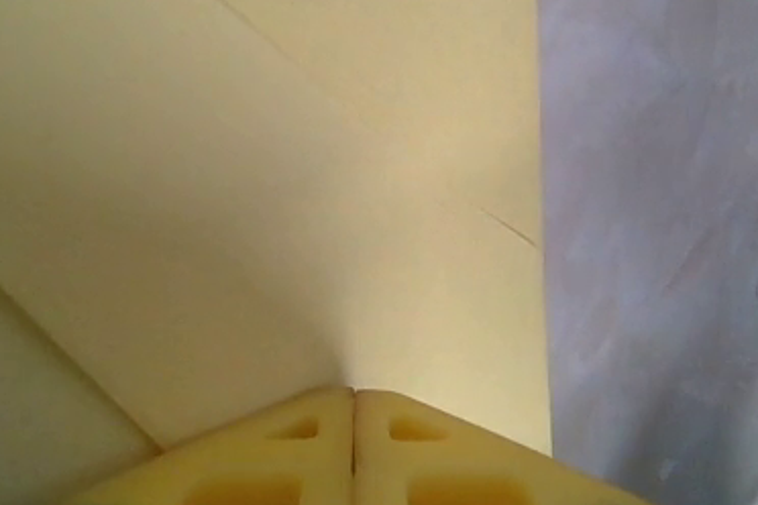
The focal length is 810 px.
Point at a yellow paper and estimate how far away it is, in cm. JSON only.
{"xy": [225, 245], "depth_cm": 8.0}
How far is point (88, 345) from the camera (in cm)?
7.1
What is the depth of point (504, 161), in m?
0.11
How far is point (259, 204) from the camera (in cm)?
8.2
